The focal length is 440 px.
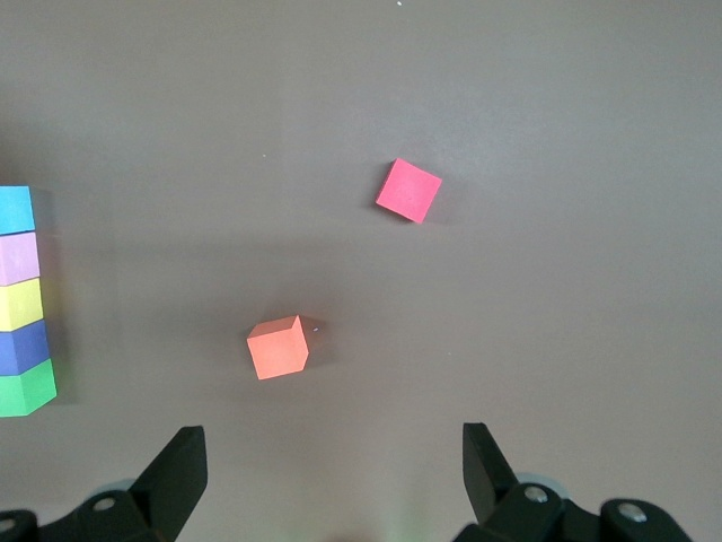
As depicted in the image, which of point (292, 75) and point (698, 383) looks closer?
point (292, 75)

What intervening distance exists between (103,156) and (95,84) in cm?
9.1

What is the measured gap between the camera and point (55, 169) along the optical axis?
1.904ft

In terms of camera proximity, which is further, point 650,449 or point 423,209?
point 650,449

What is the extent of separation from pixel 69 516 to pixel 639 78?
69.4 centimetres

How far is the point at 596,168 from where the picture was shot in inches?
22.81

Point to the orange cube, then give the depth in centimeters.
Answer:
(278, 348), 56.6 centimeters

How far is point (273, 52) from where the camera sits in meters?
0.553

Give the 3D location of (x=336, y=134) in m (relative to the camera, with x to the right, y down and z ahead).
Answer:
(-0.035, -0.181, 0.572)

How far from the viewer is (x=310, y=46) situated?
551 mm

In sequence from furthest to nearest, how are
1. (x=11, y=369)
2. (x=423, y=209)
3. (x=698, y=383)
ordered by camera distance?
(x=698, y=383)
(x=11, y=369)
(x=423, y=209)

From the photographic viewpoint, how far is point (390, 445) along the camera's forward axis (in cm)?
65.9

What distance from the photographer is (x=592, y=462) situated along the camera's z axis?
0.663 metres

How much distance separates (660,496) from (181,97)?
913mm

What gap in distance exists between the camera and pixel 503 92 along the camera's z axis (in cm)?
56.1

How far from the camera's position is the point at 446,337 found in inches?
24.63

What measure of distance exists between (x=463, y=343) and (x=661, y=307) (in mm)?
286

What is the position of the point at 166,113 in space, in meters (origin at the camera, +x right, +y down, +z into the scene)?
(-0.258, -0.208, 0.567)
